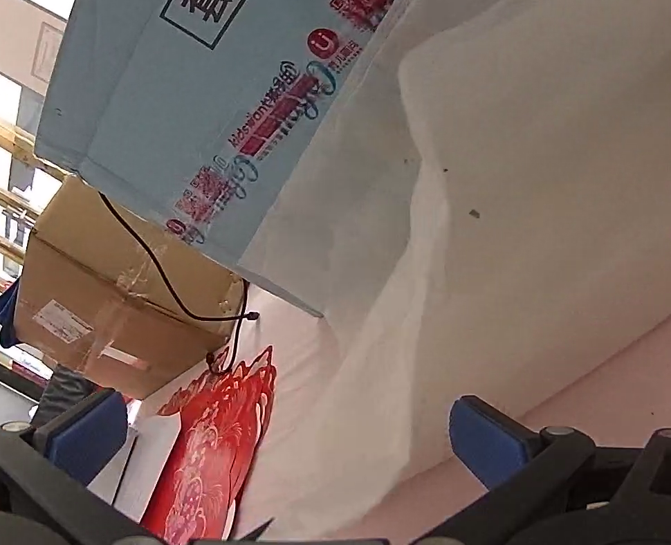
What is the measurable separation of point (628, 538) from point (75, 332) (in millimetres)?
802

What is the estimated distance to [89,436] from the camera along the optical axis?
106 mm

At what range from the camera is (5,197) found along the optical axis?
3320 mm

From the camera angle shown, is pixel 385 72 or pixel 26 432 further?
pixel 385 72

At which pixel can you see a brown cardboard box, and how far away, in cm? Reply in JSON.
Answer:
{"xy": [122, 310], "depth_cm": 62.7}

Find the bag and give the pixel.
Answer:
(565, 129)

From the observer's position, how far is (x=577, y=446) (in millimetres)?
86

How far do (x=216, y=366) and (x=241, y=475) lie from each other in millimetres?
243

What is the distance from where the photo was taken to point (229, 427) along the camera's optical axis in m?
0.485

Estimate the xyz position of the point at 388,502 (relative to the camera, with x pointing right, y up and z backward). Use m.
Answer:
(0.030, -0.125, -0.262)

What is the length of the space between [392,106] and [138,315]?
1.561ft

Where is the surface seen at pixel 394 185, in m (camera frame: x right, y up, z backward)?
(0.037, 0.054, -0.318)

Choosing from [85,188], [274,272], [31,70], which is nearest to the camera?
[274,272]

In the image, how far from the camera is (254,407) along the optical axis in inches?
18.38

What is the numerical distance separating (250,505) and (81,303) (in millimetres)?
406

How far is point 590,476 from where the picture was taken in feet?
0.270

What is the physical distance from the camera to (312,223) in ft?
1.181

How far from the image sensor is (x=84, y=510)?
0.061 metres

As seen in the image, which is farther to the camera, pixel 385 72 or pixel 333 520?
pixel 333 520
